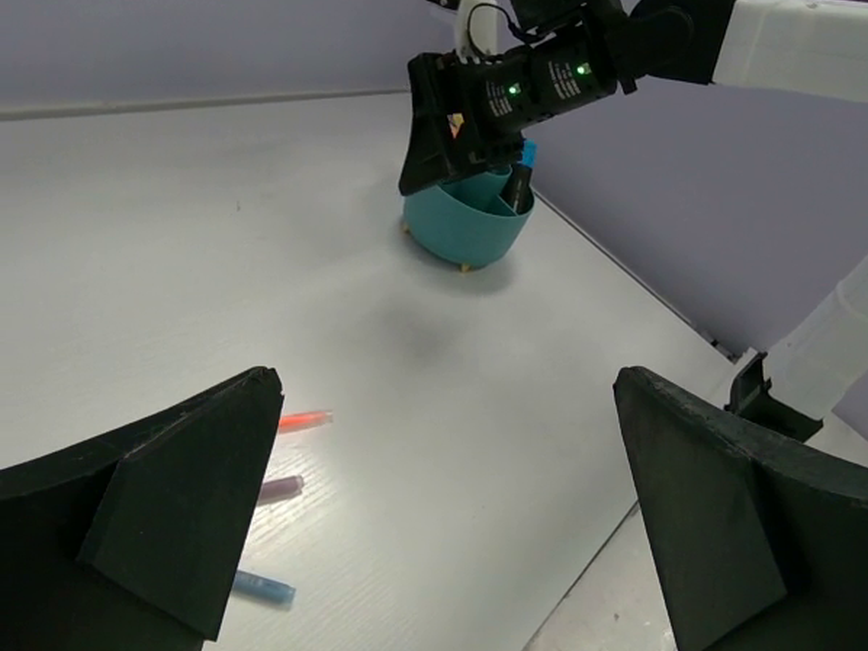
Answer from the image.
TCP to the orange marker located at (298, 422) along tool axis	14.5 cm.
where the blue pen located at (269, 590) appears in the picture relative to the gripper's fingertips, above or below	Below.
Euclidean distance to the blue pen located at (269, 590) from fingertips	30.3 cm.
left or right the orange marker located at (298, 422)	Left.
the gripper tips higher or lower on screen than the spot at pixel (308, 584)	Higher.
